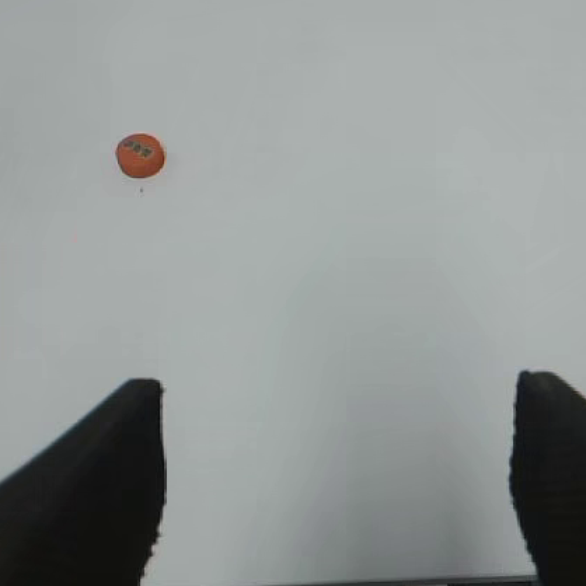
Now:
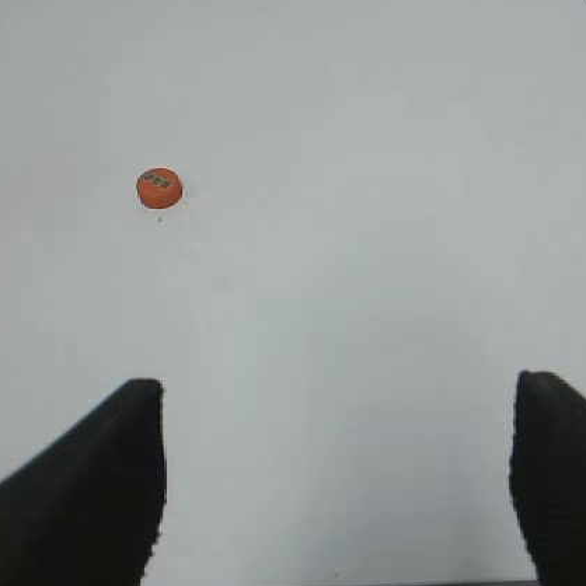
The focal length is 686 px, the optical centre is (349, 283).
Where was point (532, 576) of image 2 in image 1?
[527, 573]
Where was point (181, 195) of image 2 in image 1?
[163, 164]
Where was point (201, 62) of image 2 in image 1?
[182, 15]
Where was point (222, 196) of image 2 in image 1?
[206, 167]
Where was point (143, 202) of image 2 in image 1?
[123, 171]
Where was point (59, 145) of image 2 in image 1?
[31, 106]
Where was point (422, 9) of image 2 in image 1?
out of view
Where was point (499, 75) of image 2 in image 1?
[499, 36]
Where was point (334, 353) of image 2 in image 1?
[325, 340]
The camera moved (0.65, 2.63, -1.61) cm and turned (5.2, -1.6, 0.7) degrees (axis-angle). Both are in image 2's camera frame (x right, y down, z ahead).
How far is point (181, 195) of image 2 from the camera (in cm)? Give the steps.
Match in image 1: (163, 164)
Lens distortion: small
With the camera's turn undone = (163, 164) rotated by (-5.2, 1.6, -0.7) degrees = (184, 230)
Parallax in y = 230 − 195 = 35 px
Pixels from centre = 230 − 283 = -53 px
Depth = (focal length × move down − pixels from centre × move ahead) ÷ parallax = (686 × 2.63 − (-53) × (-1.61)) ÷ 35 = (1804.18 − 85.33) ÷ 35 = 1718.85 ÷ 35 = 49.1 cm
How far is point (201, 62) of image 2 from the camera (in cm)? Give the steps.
Match in image 1: (182, 15)
Lens distortion: small
With the camera's turn undone = (182, 15) rotated by (-5.2, 1.6, -0.7) degrees = (204, 88)
Parallax in y = 88 − 62 = 26 px
Pixels from centre = 88 − 283 = -195 px
Depth = (focal length × move down − pixels from centre × move ahead) ÷ parallax = (686 × 2.63 − (-195) × (-1.61)) ÷ 26 = (1804.18 − 313.95) ÷ 26 = 1490.23 ÷ 26 = 57.3 cm
